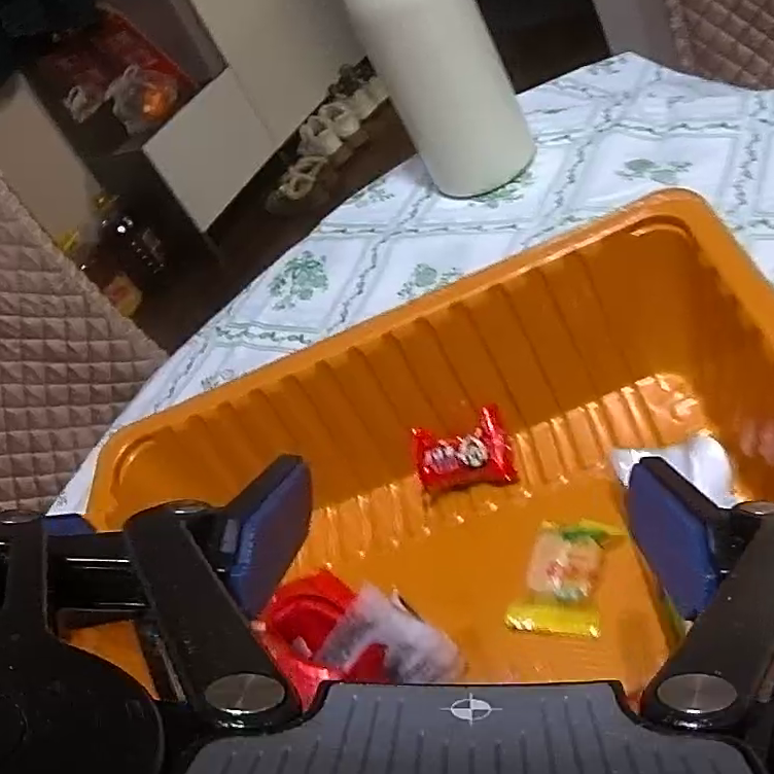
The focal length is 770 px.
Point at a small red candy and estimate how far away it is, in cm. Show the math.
Pixel: (464, 453)
Opposite edges: (413, 460), (511, 443)
Apparent size = √((511 - 413)² + (460 - 443)²) = 99 px
True size ≈ 3.9 cm
Depth = focal length × true size / apparent size = 770 × 3.9 / 99 = 30.3 cm
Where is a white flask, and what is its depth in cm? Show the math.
Pixel: (431, 49)
Opposite edges: (371, 65), (481, 12)
Apparent size = √((481 - 371)² + (65 - 12)²) = 122 px
True size ≈ 6.7 cm
Depth = focal length × true size / apparent size = 770 × 6.7 / 122 = 42.3 cm
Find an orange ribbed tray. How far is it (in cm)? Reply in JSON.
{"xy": [493, 286], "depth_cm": 28.4}
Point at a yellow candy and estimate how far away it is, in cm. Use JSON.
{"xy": [560, 579], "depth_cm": 24.1}
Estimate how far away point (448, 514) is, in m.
0.294
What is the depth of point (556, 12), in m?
2.478
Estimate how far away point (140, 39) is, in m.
2.002
